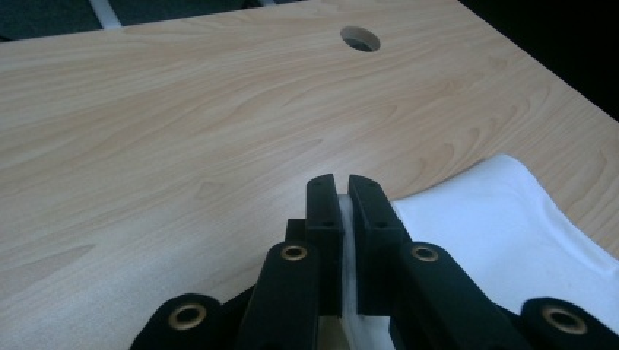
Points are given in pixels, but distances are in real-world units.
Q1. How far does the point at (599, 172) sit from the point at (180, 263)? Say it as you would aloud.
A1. Sixteen inches.

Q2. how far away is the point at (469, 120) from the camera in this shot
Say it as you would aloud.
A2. Thirteen inches.

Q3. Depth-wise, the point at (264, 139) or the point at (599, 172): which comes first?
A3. The point at (264, 139).

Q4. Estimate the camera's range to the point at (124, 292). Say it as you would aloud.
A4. Seven inches.

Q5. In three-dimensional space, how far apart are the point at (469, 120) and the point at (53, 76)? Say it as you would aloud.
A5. Fifteen inches.

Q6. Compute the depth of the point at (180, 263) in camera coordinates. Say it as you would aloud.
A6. Seven inches.

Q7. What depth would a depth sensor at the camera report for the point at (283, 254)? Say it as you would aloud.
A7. Three inches.

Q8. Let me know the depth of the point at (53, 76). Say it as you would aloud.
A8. Ten inches.

